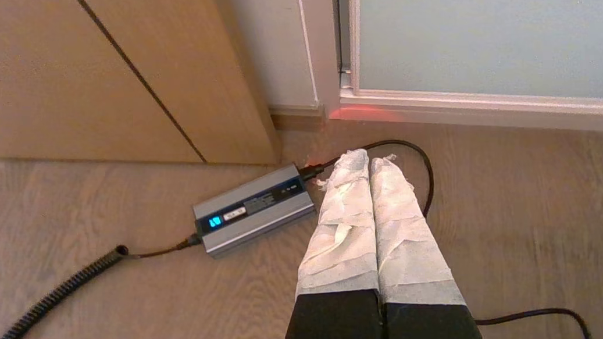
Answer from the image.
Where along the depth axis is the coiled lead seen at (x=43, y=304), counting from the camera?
about 30.1 inches
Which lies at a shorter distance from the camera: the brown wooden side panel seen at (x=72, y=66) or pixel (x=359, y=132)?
the brown wooden side panel seen at (x=72, y=66)
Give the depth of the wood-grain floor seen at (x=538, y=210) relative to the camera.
about 28.5 inches
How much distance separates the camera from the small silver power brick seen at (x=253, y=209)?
about 29.6 inches
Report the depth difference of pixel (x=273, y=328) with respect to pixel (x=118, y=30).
about 7.3 inches
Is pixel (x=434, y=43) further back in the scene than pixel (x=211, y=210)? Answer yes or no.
no
